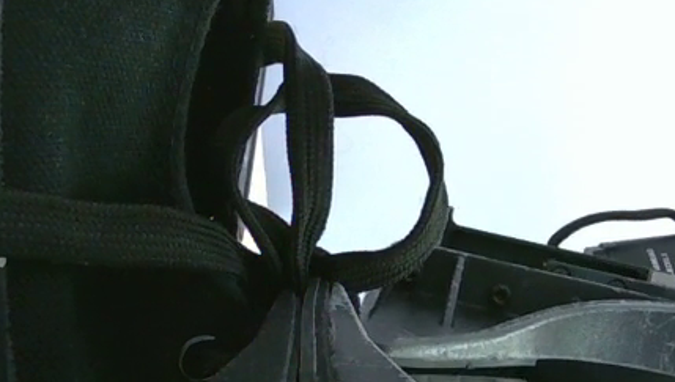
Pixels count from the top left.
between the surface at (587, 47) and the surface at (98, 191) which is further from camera The surface at (587, 47)
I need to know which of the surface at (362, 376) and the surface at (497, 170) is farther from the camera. The surface at (497, 170)
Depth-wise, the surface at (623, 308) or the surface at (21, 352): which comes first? The surface at (21, 352)
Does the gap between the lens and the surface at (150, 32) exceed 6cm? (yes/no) Yes
